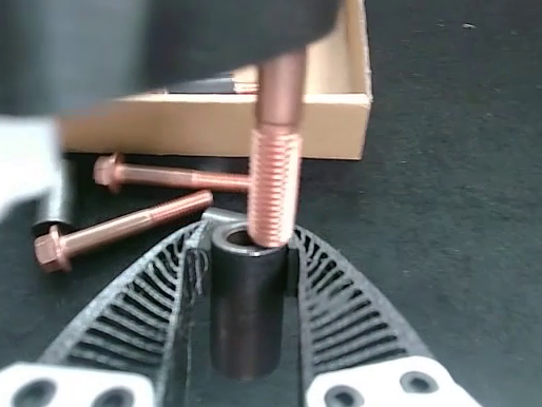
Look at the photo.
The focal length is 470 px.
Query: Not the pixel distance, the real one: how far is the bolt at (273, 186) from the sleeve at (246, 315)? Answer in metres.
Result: ~0.03 meters
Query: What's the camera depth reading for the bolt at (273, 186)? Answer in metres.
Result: The camera is 0.11 meters from the bolt at (273, 186).
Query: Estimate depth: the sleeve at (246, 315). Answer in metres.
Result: 0.12 meters or so.
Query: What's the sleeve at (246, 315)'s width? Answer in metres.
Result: roughly 0.02 meters
